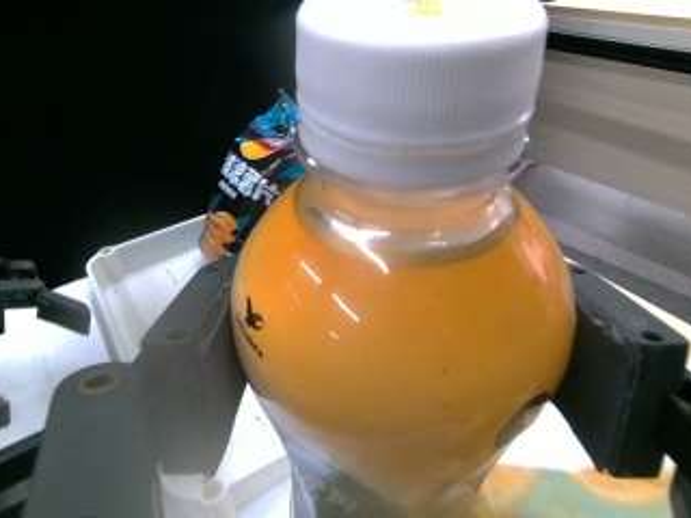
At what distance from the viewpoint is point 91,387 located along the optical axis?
0.066 meters

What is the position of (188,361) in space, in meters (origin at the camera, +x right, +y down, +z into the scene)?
(-0.024, 0.016, 0.072)

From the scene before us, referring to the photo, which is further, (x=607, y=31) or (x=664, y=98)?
(x=664, y=98)

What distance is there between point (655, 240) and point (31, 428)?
5.468 feet

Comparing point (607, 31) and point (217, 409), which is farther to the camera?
point (607, 31)

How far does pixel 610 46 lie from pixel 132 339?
1.098 metres

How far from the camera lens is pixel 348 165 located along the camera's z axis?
61mm

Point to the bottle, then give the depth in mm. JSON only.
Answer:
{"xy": [404, 322], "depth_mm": 66}

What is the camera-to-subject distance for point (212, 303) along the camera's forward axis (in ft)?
0.278

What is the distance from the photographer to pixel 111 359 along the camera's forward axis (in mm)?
415

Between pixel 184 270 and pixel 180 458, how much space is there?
1.519 ft

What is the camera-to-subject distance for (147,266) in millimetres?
521

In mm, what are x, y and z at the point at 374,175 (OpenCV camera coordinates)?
(4, -11, 60)

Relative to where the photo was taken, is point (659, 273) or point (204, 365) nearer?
point (204, 365)

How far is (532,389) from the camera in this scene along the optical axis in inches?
2.88

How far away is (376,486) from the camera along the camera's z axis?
0.081 m

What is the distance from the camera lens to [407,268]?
0.065m

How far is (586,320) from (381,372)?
4.1 centimetres
